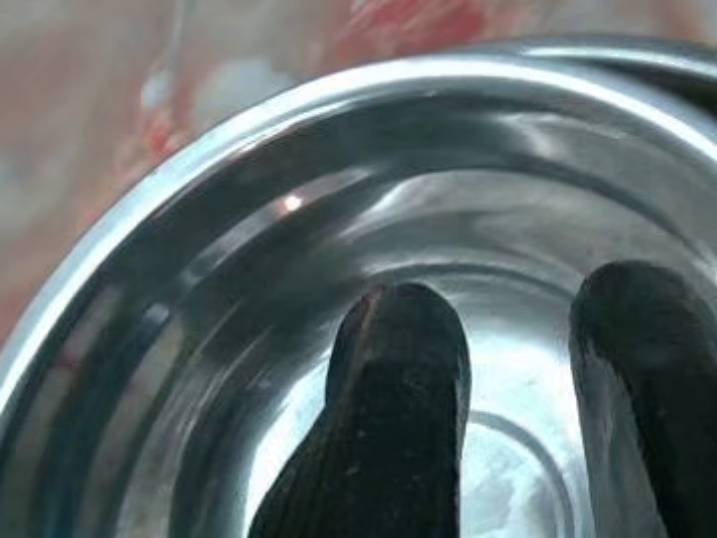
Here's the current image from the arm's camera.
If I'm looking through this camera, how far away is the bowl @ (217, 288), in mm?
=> Somewhere near 162 mm.
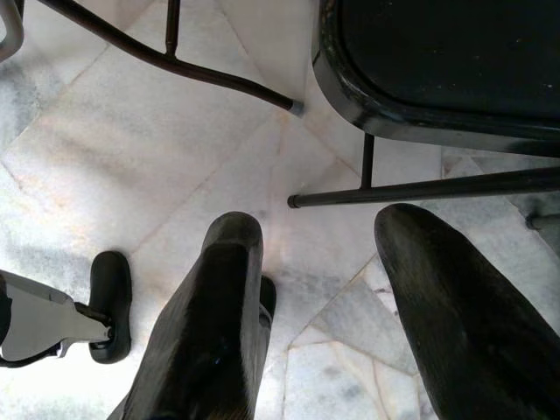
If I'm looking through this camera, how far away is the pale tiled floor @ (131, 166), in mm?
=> Somewhere near 659 mm.
